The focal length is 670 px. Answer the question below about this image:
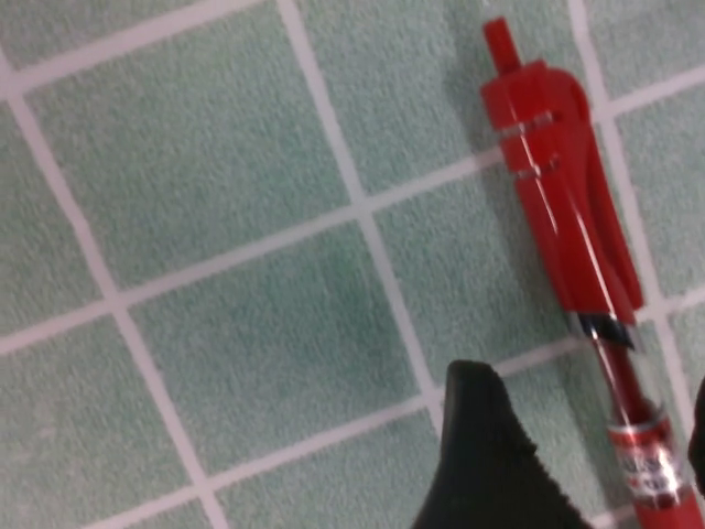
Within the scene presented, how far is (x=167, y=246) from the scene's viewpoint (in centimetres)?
11.4

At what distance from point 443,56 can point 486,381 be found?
0.055 metres

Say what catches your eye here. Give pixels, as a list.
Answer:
- clear-red barrel (589, 320)

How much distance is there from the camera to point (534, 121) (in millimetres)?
106

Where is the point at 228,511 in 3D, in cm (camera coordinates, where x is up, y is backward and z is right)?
(-4.4, -12.5, -2.2)

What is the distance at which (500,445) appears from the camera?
0.082 meters

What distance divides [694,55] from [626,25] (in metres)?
0.013

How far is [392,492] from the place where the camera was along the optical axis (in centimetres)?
12.6

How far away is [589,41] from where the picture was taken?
0.115 metres

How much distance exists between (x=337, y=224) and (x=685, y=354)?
70 mm

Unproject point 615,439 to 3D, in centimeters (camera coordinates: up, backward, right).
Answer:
(-3.0, -12.2, 4.9)

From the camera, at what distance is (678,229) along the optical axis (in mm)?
120

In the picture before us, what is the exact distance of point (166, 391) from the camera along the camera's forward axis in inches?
4.70

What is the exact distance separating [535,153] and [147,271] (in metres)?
0.067

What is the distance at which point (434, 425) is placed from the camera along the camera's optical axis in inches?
4.96

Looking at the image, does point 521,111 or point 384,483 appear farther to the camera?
point 384,483
